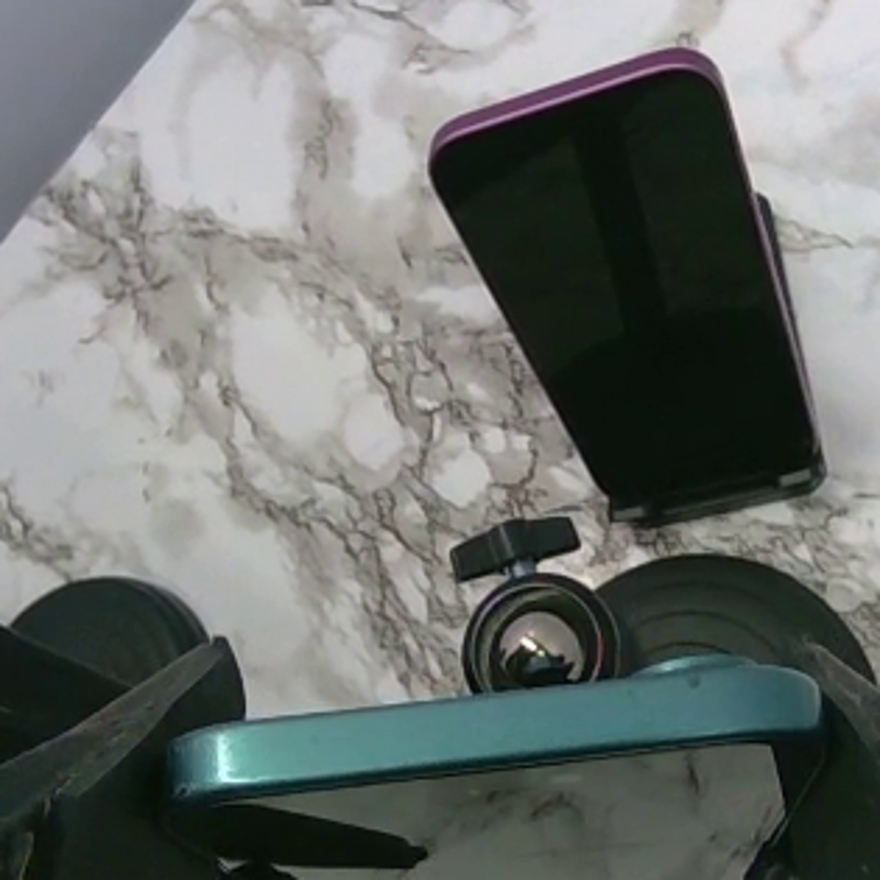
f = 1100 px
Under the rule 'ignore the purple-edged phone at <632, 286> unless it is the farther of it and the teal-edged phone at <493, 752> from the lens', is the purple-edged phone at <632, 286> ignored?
no
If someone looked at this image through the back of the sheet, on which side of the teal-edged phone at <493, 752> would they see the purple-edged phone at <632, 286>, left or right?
left
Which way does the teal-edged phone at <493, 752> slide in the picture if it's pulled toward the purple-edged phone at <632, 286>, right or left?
right
